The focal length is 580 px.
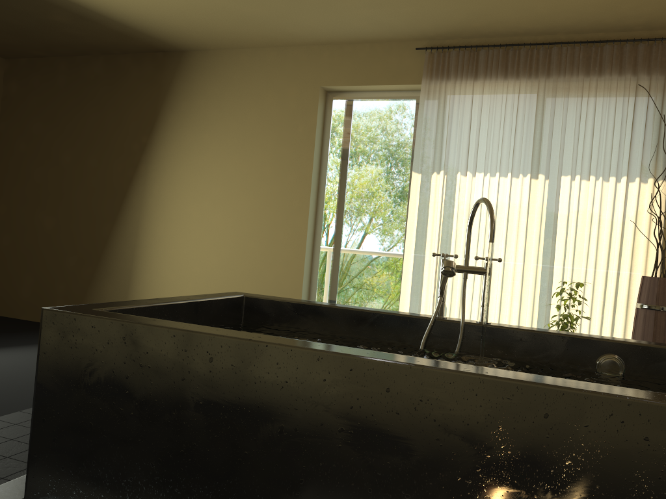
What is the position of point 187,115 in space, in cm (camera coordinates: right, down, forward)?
(-132, -114, 523)

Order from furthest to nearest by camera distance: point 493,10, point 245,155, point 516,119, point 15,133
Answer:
point 15,133 → point 245,155 → point 516,119 → point 493,10

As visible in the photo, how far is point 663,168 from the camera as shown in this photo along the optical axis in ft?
12.7

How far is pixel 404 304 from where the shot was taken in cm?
443

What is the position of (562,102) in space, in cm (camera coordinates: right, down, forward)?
(164, -99, 411)

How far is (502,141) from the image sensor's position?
13.9 ft

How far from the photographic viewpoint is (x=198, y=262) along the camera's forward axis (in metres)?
5.12

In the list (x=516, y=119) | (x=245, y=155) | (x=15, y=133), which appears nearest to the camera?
(x=516, y=119)

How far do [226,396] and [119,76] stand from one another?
490 cm

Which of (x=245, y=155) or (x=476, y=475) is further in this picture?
(x=245, y=155)

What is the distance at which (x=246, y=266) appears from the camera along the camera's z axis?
16.3ft

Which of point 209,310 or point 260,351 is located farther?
point 209,310

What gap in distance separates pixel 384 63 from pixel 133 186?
2.57 m

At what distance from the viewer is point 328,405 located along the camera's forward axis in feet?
4.22

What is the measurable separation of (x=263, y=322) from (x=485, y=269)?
3.06 feet

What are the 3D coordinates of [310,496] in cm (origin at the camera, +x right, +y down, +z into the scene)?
(-5, 57, 129)

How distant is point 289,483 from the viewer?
1.31 metres

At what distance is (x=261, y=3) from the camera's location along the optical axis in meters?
4.07

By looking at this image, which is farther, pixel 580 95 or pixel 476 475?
pixel 580 95

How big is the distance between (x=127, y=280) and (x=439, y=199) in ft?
9.77

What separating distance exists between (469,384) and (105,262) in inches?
194

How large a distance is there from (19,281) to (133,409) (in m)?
5.11

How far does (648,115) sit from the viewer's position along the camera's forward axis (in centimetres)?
391
